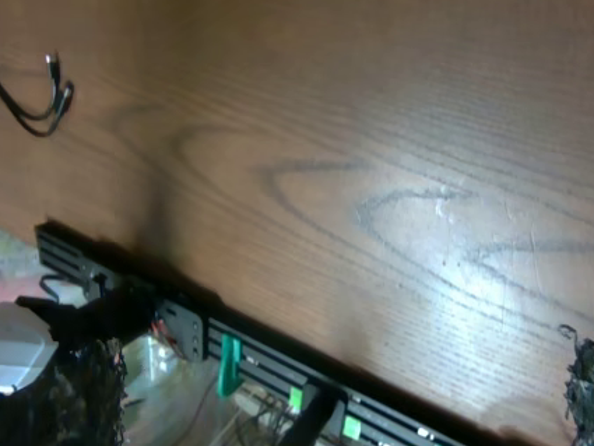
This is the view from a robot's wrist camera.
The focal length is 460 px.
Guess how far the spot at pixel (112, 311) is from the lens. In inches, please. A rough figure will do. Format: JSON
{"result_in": 20}

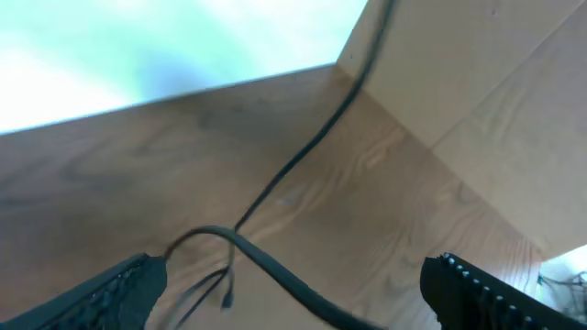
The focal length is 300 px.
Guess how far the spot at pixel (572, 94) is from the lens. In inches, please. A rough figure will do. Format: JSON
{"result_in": 25}

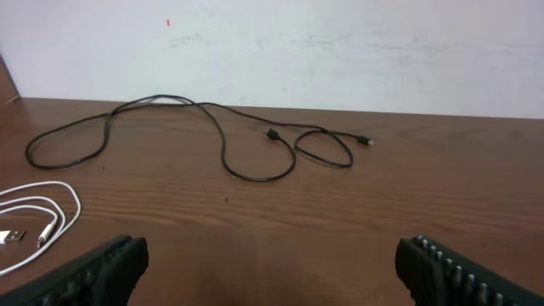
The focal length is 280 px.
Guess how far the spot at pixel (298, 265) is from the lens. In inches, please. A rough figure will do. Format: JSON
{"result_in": 11}

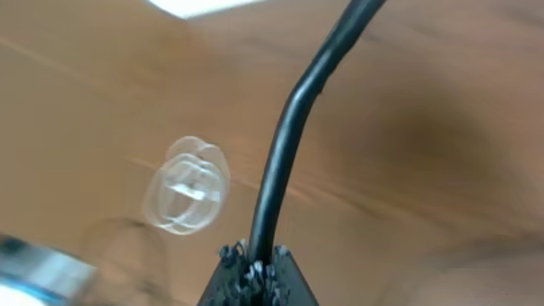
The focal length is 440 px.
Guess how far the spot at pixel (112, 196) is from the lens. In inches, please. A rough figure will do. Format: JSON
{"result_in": 35}

